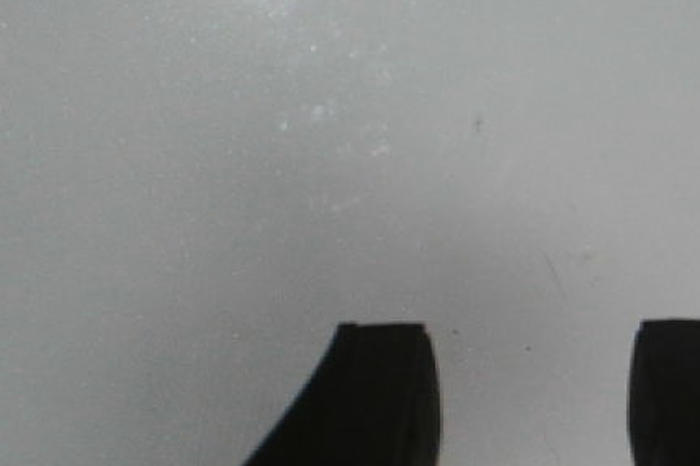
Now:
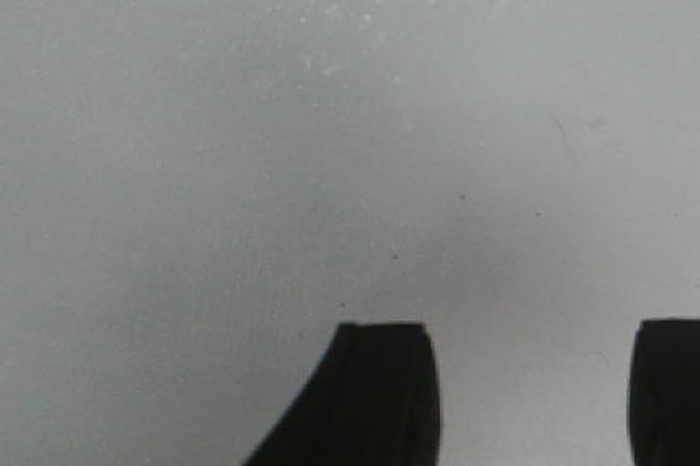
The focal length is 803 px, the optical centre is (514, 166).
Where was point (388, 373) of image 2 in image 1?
on the gripper
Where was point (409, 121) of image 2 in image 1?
[404, 257]
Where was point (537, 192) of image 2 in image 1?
[526, 326]
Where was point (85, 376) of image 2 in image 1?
out of view
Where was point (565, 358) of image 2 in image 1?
out of view
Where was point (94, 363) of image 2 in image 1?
out of view
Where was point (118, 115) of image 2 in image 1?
[125, 253]
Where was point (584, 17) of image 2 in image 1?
[570, 156]
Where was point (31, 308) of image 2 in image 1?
[29, 446]
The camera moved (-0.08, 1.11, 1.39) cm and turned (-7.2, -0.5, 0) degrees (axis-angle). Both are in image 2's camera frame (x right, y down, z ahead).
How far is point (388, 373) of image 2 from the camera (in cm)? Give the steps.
Match in image 1: it moves with the camera, so can't triangulate
Depth ≈ 9.8 cm
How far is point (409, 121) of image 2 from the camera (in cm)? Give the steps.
Match in image 1: (404, 257)
Lens distortion: small
Corrected for the turn = (404, 257) rotated by (7.2, 0.5, 0) degrees = (412, 156)
Disparity in y = 156 - 121 = 35 px
Pixels from centre = 156 - 166 = -10 px
Depth = (focal length · move down - pixels from centre · move ahead) / disparity = (803 · 1.11 - (-10) · 1.39) / 35 = (891.33 - (-13.9)) / 35 = 905.23 / 35 = 25.9 cm
